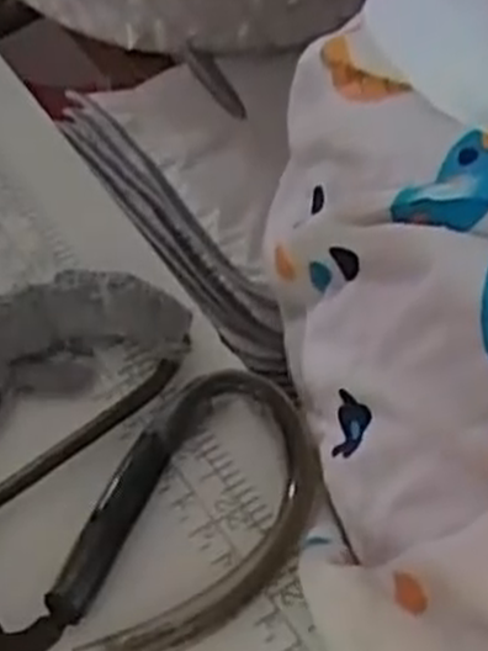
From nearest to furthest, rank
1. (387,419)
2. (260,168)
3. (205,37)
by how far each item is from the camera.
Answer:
(387,419)
(260,168)
(205,37)

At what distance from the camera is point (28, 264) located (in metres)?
0.30

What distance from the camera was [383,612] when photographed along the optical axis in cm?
20.8

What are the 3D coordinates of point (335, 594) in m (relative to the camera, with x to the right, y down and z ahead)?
(0.021, 0.060, 0.214)

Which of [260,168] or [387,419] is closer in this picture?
[387,419]

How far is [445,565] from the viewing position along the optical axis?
8.32 inches

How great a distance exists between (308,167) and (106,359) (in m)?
0.08

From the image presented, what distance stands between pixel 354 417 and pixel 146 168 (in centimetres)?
45.1

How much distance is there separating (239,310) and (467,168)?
0.39 metres

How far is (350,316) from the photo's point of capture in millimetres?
263

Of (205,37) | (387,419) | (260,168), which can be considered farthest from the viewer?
(205,37)

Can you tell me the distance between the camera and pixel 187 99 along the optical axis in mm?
726

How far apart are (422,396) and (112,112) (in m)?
0.52

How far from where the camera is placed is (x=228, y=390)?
276mm

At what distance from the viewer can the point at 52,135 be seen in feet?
2.38

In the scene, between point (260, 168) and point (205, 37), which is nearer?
point (260, 168)

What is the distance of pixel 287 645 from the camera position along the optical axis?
246 mm

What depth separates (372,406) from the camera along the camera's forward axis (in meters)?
0.25

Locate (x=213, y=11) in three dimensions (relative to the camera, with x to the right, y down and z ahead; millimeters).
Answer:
(-22, -219, 730)

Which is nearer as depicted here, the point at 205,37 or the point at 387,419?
the point at 387,419

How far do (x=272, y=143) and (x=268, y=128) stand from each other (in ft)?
0.07

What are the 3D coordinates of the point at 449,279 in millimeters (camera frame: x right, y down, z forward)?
(51, -11, 249)

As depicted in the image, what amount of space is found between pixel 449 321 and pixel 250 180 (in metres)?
0.42
